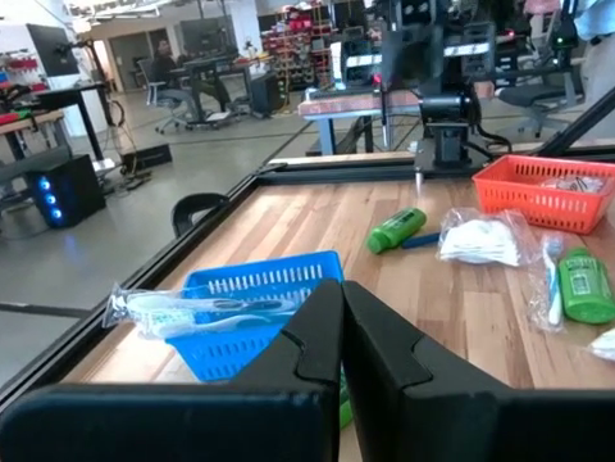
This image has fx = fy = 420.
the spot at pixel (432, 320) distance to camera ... 39.8 centimeters
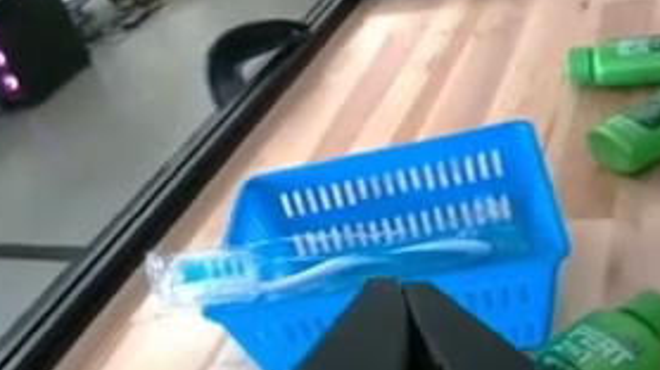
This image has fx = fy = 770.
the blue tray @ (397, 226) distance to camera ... 40.8 centimeters
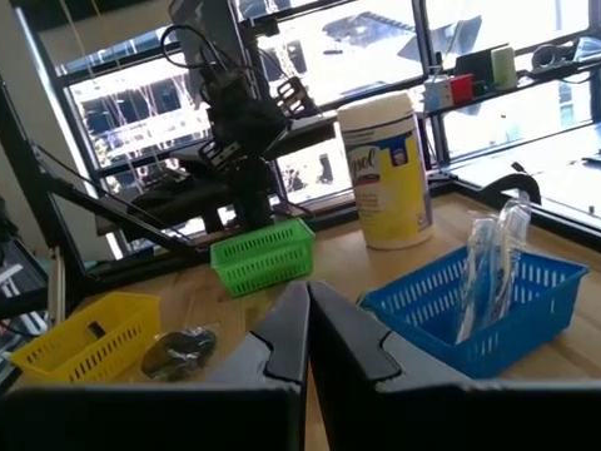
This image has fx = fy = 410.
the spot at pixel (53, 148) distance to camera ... 303.2 centimeters
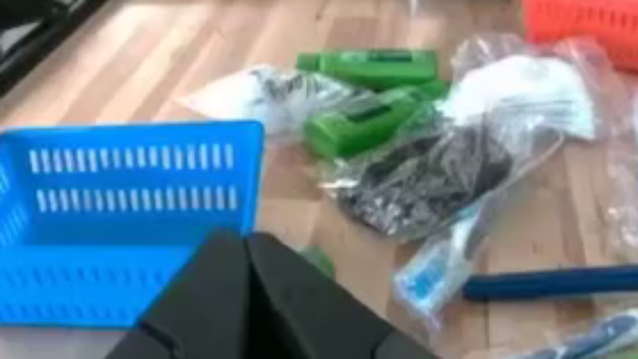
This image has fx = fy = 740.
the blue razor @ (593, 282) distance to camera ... 36.6 centimeters
